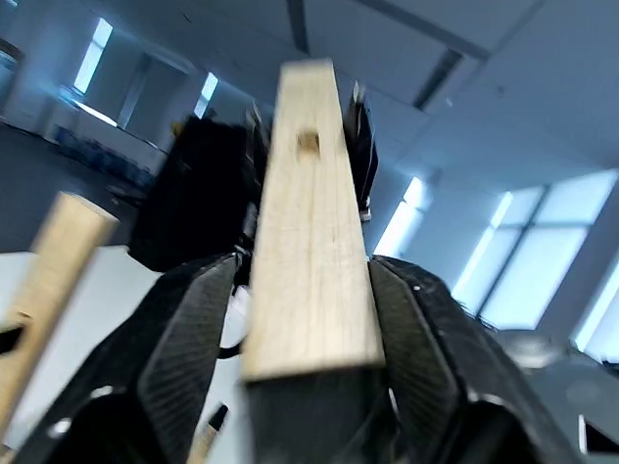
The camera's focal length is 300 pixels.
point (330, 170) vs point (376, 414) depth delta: 6.3 cm
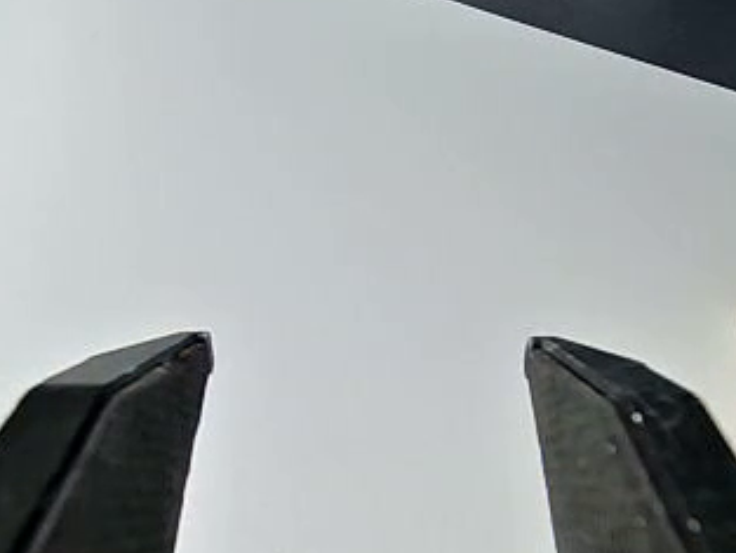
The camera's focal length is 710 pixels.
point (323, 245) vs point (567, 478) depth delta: 17.8 cm
